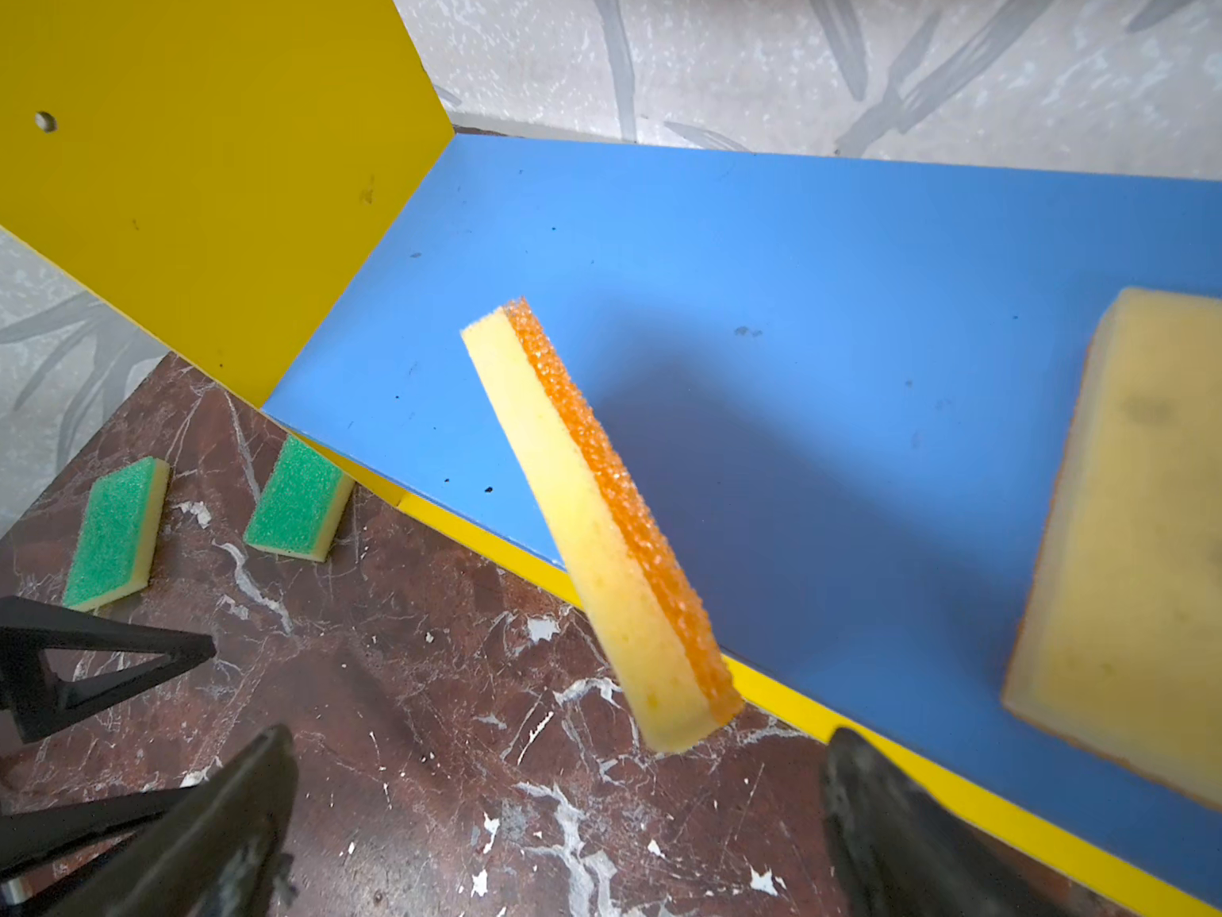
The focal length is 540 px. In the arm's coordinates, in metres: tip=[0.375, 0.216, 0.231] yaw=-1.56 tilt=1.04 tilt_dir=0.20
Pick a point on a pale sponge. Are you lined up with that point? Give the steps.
Pale sponge: at (1171, 664)
Where the gripper would land if lowered straight down: (683, 774)
Offset right in the picture ≈ 0.124 m
Offset up in the picture ≈ 0.015 m
Picture right, in the arm's axes = (cos(yaw), sin(yaw)) = (cos(-1.56), sin(-1.56)) = (0.011, -1.000)
Picture up, in the arm's axes = (-sin(yaw), cos(yaw)) = (1.000, 0.011)
Move = offset right × picture right + offset up × picture up = 0.124 × (0.011, -1.000) + 0.015 × (1.000, 0.011) = (0.016, -0.124) m
New position = tip + move = (0.375, 0.216) + (0.016, -0.124) = (0.391, 0.092) m
Length of the move = √(0.016² + (-0.124)²) = 0.125 m
Lined up (within 0.02 m)? 0.125 ≥ 0.02, so no
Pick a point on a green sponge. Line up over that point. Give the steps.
Green sponge: at (298, 511)
Where the gripper would land if lowered straight down: (683, 774)
Offset right in the picture ≈ -0.262 m
Offset up in the picture ≈ 0.167 m
Picture right, in the arm's axes = (cos(yaw), sin(yaw)) = (cos(-1.56), sin(-1.56)) = (0.011, -1.000)
Picture up, in the arm's axes = (-sin(yaw), cos(yaw)) = (1.000, 0.011)
Move = offset right × picture right + offset up × picture up = -0.262 × (0.011, -1.000) + 0.167 × (1.000, 0.011) = (0.164, 0.264) m
New position = tip + move = (0.375, 0.216) + (0.164, 0.264) = (0.539, 0.480) m
Length of the move = √(0.164² + 0.264²) = 0.311 m
Lined up before the move (within 0.02 m)? 0.311 ≥ 0.02, so no
